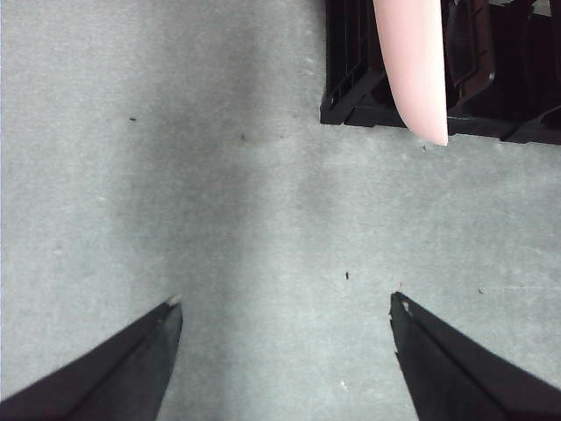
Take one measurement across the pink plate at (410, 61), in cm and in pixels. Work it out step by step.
Physical span ≈ 2.8 cm
Opposite edges: (386, 74), (444, 70)
Span in pixels = √((444 - 386)² + (74 - 70)²) = 58 px
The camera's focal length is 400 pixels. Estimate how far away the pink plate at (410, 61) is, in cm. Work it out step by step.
Distance = focal length × physical span / span in pixels = 400 × 2.8 / 58 = 19.3 cm
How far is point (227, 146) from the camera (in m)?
0.279
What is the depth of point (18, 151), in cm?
24.6
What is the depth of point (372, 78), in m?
0.239
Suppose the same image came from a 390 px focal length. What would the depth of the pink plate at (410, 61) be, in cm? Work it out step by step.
Distance = focal length × physical span / span in pixels = 390 × 2.8 / 58 = 18.8 cm
